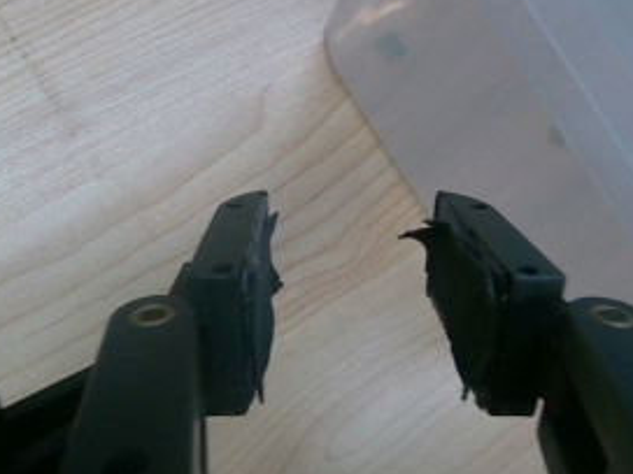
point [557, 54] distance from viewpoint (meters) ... 0.110
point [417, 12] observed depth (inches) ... 5.8
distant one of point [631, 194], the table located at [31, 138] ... table located at [31, 138]
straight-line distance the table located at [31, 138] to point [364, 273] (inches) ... 5.2
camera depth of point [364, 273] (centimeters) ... 19.7
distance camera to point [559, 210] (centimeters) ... 14.5
